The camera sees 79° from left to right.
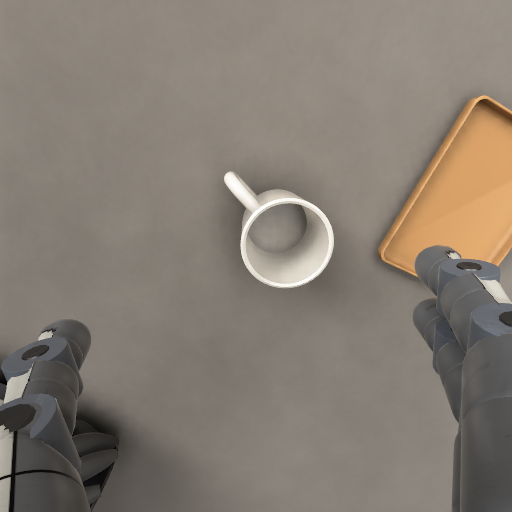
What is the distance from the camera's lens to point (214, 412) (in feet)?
1.338

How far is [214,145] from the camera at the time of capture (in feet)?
0.999

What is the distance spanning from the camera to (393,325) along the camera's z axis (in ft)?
1.244

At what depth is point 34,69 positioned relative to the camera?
0.277 meters

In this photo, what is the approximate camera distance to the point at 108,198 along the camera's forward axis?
315 mm

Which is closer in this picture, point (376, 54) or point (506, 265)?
point (376, 54)

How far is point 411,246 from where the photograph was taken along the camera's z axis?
34.5 cm

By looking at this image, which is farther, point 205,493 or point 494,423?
point 205,493

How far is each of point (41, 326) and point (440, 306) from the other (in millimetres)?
405

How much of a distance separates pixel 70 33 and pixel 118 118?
0.075 m

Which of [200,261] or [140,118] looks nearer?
[140,118]

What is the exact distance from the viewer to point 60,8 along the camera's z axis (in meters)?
0.264

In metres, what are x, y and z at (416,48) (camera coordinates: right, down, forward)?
(0.148, -0.192, 0.287)

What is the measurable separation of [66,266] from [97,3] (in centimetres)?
24.8

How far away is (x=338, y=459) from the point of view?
1.460 feet

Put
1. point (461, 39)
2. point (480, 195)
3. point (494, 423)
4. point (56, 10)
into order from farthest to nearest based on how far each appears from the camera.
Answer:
point (480, 195)
point (461, 39)
point (56, 10)
point (494, 423)

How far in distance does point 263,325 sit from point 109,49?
1.035 ft

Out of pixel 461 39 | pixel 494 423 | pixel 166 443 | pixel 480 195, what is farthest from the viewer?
pixel 166 443

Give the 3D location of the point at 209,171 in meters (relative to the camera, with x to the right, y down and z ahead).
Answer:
(-0.047, -0.085, 0.312)

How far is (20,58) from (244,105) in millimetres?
201

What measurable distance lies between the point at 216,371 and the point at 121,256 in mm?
181

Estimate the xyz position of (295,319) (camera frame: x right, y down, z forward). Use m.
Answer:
(0.047, 0.076, 0.370)

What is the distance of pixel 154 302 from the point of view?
35.4cm
